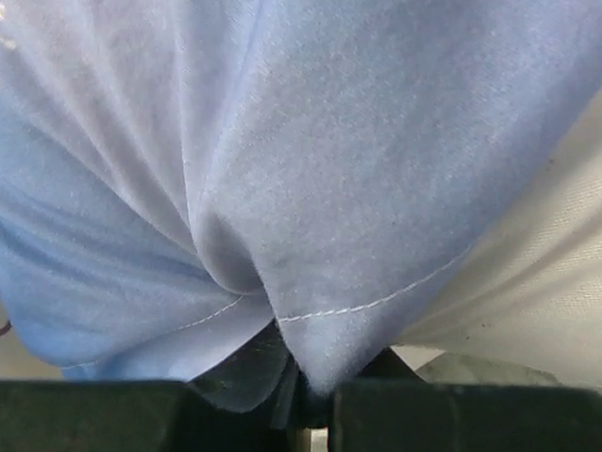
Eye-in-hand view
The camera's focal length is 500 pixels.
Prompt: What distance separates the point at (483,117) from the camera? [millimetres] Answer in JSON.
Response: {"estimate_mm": 109}

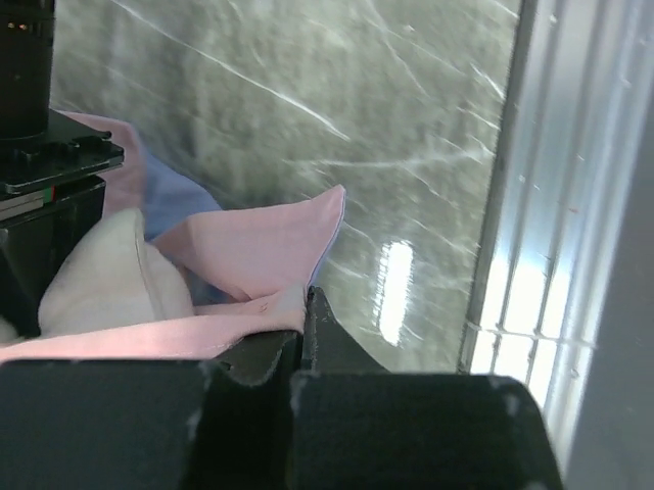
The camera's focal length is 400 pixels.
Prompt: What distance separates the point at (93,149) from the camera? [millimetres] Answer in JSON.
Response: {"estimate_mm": 186}

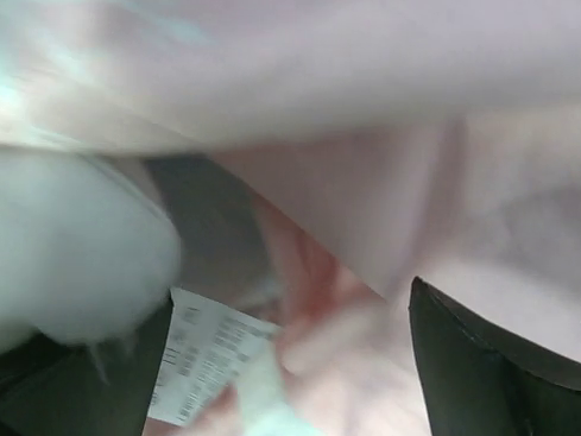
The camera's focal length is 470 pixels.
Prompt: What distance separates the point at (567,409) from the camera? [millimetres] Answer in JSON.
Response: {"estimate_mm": 58}

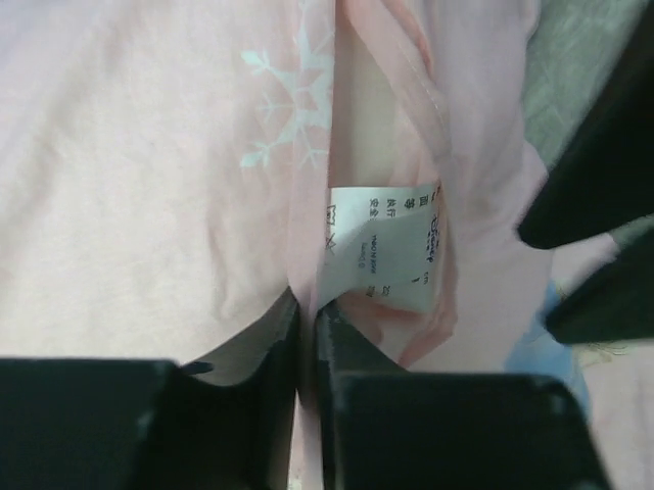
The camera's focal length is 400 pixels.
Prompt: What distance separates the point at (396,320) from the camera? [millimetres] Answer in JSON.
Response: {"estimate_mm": 142}

